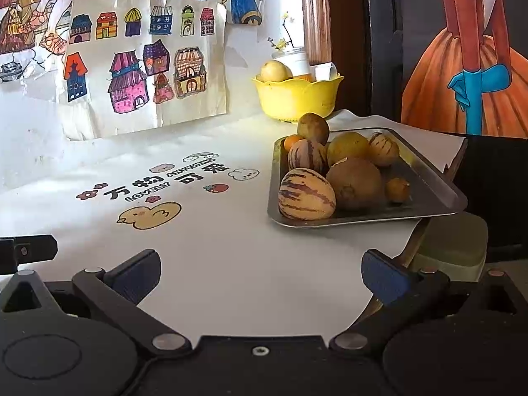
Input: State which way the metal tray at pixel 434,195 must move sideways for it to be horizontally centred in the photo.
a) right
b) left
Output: b) left
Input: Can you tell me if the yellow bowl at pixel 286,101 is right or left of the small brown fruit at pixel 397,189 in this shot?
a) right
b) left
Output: b) left
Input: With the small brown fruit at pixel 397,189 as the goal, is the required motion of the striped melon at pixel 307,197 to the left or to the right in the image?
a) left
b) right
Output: b) right
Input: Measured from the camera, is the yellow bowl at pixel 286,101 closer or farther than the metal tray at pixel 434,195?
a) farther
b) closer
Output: a) farther
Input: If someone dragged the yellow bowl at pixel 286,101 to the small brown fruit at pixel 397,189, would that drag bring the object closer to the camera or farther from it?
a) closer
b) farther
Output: a) closer
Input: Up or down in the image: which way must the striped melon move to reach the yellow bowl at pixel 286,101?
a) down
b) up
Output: b) up
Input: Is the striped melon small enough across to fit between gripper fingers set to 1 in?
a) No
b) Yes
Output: a) No
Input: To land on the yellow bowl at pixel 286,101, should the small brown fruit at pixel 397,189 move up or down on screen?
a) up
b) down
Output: a) up
